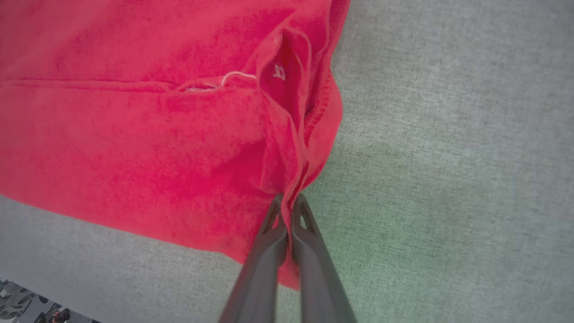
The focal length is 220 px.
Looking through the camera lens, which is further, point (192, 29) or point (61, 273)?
point (61, 273)

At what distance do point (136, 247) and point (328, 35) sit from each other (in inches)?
6.24

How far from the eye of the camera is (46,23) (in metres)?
0.12

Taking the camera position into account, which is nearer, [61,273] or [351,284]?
[351,284]

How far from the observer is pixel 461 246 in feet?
0.35

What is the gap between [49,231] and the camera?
143 mm

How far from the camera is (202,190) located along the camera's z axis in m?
0.11

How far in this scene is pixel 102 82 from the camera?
117mm

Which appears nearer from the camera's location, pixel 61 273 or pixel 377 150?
pixel 377 150

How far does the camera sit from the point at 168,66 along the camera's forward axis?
0.369 ft

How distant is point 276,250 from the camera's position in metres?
0.07

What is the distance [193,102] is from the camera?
0.11m

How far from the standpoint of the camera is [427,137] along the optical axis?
10.6 centimetres

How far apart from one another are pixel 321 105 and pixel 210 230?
0.275 feet

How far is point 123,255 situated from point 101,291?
0.03 m

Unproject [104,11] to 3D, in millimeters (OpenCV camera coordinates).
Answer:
(-98, -81, 114)

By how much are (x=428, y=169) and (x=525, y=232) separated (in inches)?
2.25

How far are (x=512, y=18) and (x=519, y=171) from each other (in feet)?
0.24

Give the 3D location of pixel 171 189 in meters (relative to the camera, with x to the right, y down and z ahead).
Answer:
(-0.061, 0.015, 0.117)

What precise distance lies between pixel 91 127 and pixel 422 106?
169 mm

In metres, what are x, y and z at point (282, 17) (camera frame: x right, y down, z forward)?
(-0.002, -0.068, 0.103)
